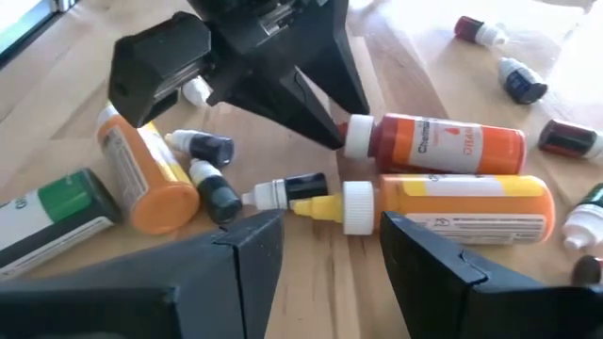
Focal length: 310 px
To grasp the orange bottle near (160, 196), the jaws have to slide left.
